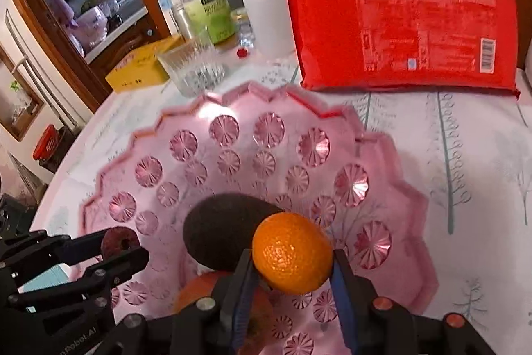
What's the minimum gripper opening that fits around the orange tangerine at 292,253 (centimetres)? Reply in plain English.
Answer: The width across the orange tangerine at 292,253 works out to 4.1 cm.
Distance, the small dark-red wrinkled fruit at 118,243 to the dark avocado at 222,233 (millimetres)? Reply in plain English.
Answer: Measured in 3D, the distance from the small dark-red wrinkled fruit at 118,243 to the dark avocado at 222,233 is 81 mm.
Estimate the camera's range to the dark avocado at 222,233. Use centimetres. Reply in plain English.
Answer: The distance from the camera to the dark avocado at 222,233 is 15.3 cm.
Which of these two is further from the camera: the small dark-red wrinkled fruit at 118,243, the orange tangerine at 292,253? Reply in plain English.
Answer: Of the small dark-red wrinkled fruit at 118,243 and the orange tangerine at 292,253, the more distant from the viewpoint is the small dark-red wrinkled fruit.
